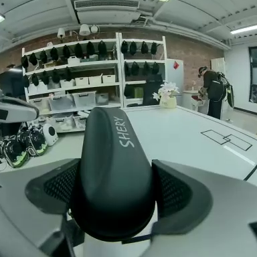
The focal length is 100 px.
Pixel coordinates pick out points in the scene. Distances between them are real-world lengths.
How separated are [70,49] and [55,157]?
1980 millimetres

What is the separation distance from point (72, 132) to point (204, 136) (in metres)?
2.432

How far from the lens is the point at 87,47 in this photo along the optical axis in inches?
52.63

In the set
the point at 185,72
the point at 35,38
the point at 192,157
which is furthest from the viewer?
the point at 185,72

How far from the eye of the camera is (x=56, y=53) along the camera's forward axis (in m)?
1.231

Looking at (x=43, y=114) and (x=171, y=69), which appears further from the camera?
(x=171, y=69)

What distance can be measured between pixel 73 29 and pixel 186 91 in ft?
11.140

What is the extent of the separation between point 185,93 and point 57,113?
3.162 m

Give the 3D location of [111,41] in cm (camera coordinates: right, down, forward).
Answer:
(-27.9, -162.6, 146.3)

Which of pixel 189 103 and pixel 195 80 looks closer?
pixel 189 103

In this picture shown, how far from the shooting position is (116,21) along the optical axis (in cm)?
158.1

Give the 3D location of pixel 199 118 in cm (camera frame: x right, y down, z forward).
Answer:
(38.2, -3.9, 49.0)

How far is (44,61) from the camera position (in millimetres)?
1221

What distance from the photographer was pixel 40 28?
1203 mm

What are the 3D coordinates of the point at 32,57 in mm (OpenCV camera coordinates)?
(-1791, -1253, 1074)

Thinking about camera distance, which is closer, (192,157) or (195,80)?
(192,157)

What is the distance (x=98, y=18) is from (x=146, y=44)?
50.11 inches

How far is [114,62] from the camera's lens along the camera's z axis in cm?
159.4

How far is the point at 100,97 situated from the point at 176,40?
3022mm

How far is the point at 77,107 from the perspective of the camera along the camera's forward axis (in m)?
1.788

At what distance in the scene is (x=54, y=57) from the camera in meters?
1.244

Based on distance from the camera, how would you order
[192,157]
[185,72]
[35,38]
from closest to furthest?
[192,157], [35,38], [185,72]

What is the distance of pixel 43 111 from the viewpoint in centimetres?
157.7
